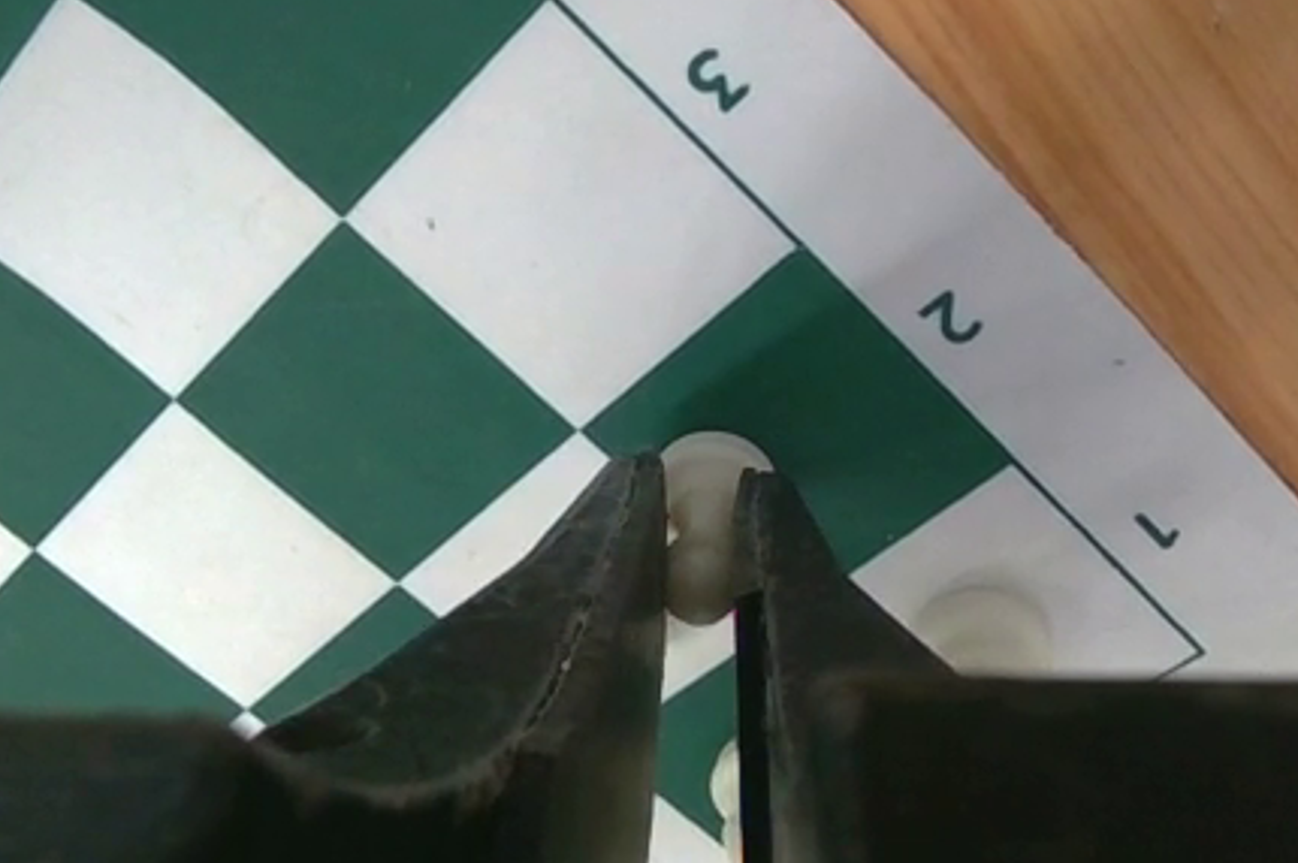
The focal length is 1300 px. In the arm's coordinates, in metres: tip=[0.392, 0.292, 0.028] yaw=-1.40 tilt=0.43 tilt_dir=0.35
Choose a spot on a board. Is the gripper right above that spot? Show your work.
Board: pixel (200, 143)
Going straight down, the gripper lands at: (708, 448)
Gap right in the image ≈ -0.057 m
Gap up in the image ≈ 0.037 m
Image right, in the arm's axes = (cos(yaw), sin(yaw)) = (cos(-1.40), sin(-1.40)) = (0.170, -0.985)
Image up, in the arm's axes = (-sin(yaw), cos(yaw)) = (0.985, 0.170)
Move = gap right × image right + gap up × image up = -0.057 × (0.170, -0.985) + 0.037 × (0.985, 0.170) = (0.027, 0.062) m
Target = tip + move = (0.392, 0.292) + (0.027, 0.062) = (0.419, 0.354) m
Length of the move = √(0.027² + 0.062²) = 0.068 m
Lined up (within 0.02 m)? 0.068 ≥ 0.02, so no
